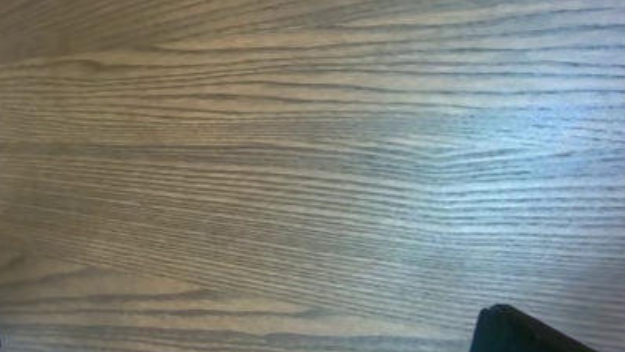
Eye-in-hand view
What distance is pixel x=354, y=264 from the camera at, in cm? 28.6 cm
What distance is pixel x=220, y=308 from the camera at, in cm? 31.6 cm
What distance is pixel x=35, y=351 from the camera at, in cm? 37.4 cm
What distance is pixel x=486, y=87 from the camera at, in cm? 26.8 cm
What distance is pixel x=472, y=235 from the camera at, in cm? 26.5 cm
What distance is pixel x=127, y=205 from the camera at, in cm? 35.1 cm
